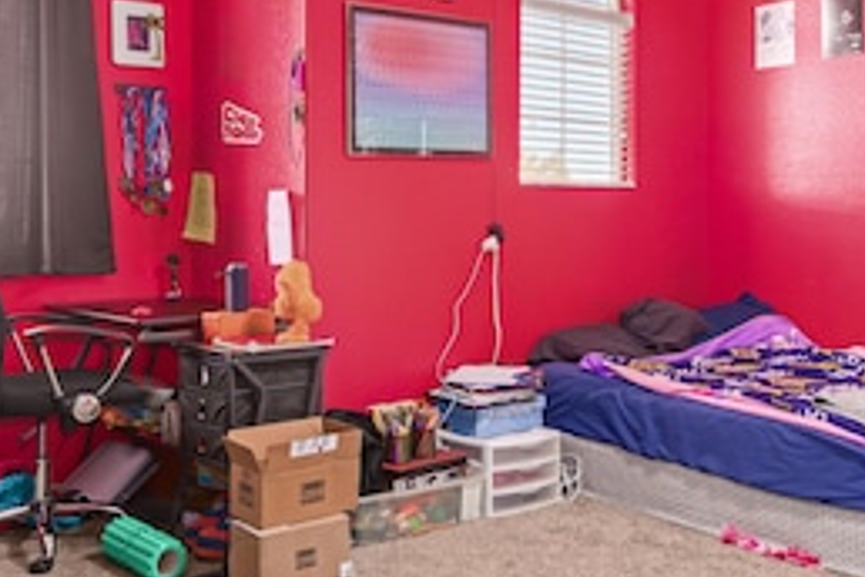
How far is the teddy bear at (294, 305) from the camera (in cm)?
349.6
